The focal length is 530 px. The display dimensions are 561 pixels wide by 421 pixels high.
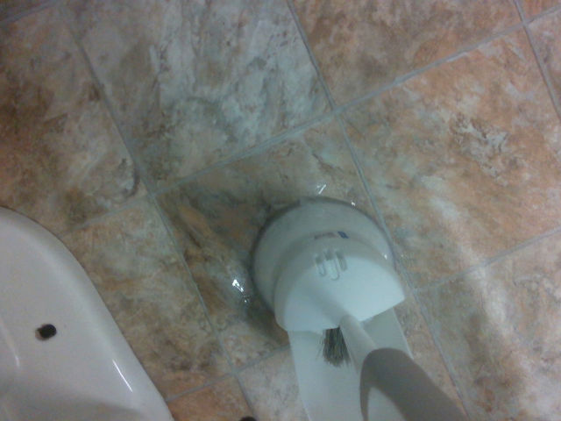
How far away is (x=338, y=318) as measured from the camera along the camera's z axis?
0.352 metres

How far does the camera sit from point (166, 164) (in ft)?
1.694

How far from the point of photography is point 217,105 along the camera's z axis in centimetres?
51.1

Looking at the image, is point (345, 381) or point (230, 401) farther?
point (230, 401)

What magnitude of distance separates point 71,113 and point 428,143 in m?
0.342

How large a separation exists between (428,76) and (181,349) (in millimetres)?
361

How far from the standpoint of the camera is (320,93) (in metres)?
0.510

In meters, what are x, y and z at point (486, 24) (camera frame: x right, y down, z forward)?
(0.194, -0.175, 0.505)

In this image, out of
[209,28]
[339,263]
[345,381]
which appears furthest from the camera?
[209,28]

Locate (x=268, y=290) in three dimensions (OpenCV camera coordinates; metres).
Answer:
(-0.011, 0.075, 0.500)

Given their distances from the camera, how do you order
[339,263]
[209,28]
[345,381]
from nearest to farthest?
1. [339,263]
2. [345,381]
3. [209,28]

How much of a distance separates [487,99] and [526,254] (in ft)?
0.515

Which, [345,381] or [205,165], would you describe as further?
[205,165]

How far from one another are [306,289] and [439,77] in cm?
26.8

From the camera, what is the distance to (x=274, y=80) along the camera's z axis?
0.508m

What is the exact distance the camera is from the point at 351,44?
1.654ft

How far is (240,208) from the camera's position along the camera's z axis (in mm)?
522

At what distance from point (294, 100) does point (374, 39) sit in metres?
0.094

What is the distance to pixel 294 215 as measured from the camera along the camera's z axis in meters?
0.501

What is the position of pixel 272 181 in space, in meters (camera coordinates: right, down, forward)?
(-0.008, -0.030, 0.519)

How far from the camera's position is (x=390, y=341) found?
0.430 meters

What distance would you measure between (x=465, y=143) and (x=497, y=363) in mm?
223

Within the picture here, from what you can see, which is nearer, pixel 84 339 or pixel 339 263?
pixel 339 263
